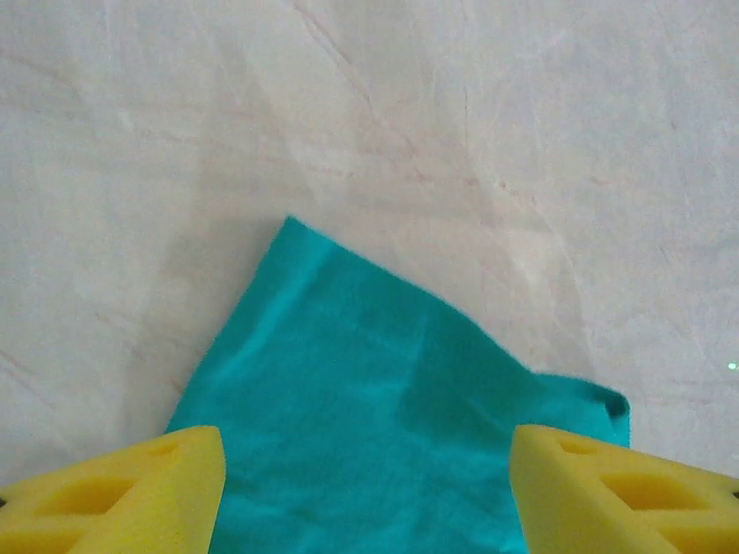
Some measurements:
Determine whether the gripper is lined up with the teal t-shirt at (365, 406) to a tolerance of 3 cm. Yes.
How far forward is the teal t-shirt, measured from the fingertips along where the gripper points (centimeters)? 2.7 cm.
